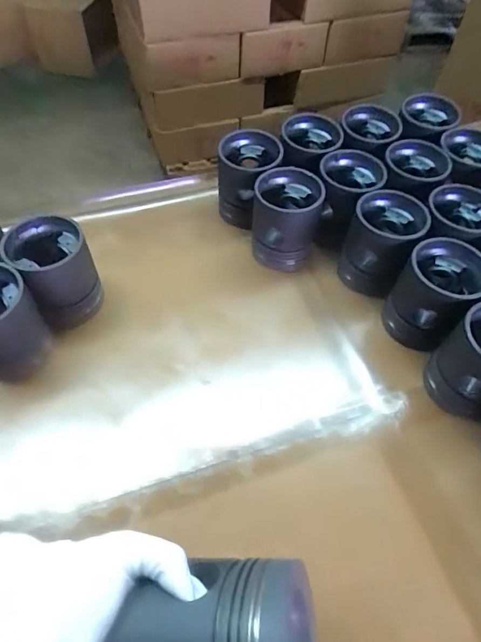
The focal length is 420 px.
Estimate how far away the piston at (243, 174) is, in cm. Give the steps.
Edge pixels: (266, 132), (224, 221)
Physical size ~ 15.1 cm
Size in the image = sqrt((266 - 224)**2 + (221 - 132)**2) = 98 px
Depth = focal length * physical size / size in the image = 420 * 15.1 / 98 = 64.7 cm
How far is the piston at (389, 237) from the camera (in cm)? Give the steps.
Edge pixels: (401, 192), (365, 295)
Physical size ~ 14.9 cm
Size in the image = sqrt((401 - 365)**2 + (295 - 192)**2) = 109 px
Depth = focal length * physical size / size in the image = 420 * 14.9 / 109 = 57.4 cm
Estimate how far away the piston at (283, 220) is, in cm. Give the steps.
Edge pixels: (288, 167), (288, 272)
Physical size ~ 14.9 cm
Size in the image = 272 - 167 = 105 px
Depth = focal length * physical size / size in the image = 420 * 14.9 / 105 = 59.6 cm
